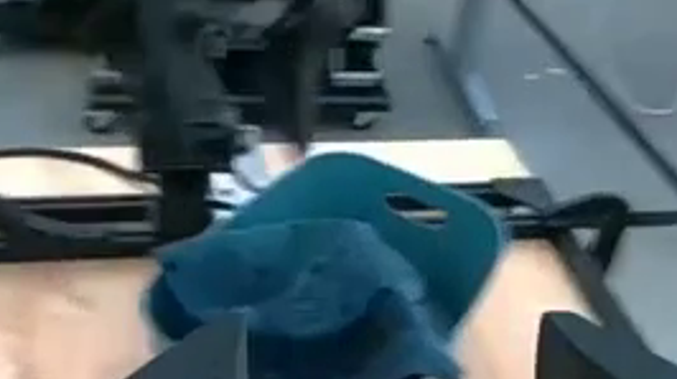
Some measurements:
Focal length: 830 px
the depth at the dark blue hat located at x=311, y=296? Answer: Looks like 58.0 cm.
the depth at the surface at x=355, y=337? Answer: Looks like 55.8 cm.
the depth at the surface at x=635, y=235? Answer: Looks like 226.4 cm.
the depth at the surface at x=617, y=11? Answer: Looks like 353.6 cm.
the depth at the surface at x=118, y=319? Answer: Looks like 69.6 cm.
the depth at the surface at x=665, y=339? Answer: Looks like 194.7 cm.
